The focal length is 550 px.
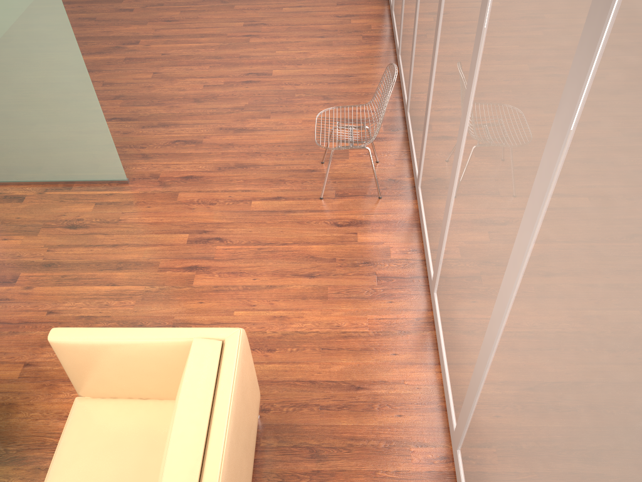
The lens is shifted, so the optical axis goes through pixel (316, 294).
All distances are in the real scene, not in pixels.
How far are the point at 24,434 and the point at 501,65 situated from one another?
9.57ft

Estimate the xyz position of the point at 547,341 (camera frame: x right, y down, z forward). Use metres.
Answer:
(0.64, 0.13, 1.53)

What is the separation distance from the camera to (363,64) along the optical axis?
5525 millimetres

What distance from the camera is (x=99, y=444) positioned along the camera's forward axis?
2.48 metres

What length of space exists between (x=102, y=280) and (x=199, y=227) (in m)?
0.77

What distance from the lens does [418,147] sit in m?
4.08

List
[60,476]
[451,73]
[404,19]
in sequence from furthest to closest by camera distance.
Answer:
[404,19], [451,73], [60,476]

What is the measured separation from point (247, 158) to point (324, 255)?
131cm

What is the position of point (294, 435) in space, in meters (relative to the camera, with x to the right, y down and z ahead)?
(-0.12, 0.74, 2.93)

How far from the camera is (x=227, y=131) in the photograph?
4.84 metres

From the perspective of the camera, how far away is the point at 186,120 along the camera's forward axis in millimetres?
4983

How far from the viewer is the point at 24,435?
2.99 m

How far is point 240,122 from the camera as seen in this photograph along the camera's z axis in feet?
16.2

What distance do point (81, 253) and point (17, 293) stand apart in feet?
1.61

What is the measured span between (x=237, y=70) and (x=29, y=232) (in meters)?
2.67

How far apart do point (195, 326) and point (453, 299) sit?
5.20ft

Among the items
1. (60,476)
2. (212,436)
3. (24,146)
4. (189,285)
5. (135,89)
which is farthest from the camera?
(135,89)

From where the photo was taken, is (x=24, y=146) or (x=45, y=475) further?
(x=24, y=146)

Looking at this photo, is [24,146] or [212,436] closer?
[212,436]

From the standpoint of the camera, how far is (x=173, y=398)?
2.64 metres

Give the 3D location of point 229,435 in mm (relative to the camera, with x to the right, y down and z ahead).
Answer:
(-333, 534, 2097)

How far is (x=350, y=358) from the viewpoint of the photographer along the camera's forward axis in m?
3.24

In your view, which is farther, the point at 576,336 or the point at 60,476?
the point at 60,476
